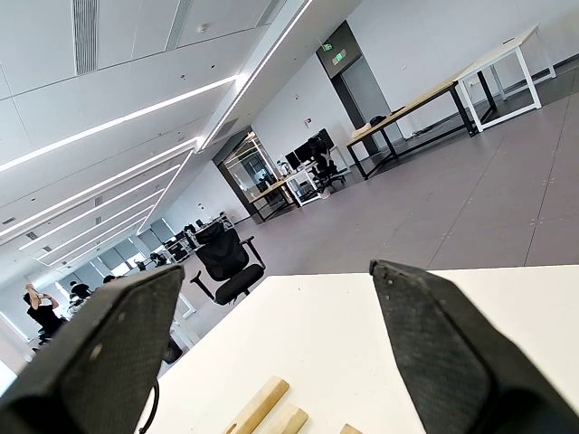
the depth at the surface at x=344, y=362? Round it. around 17 inches
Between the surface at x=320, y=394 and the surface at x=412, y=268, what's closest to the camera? the surface at x=412, y=268
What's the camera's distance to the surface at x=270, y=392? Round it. around 17 inches
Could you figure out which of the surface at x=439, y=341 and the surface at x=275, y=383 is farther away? the surface at x=275, y=383
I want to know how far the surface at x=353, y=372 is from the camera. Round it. around 16 inches
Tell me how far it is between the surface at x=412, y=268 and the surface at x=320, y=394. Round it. around 16 inches
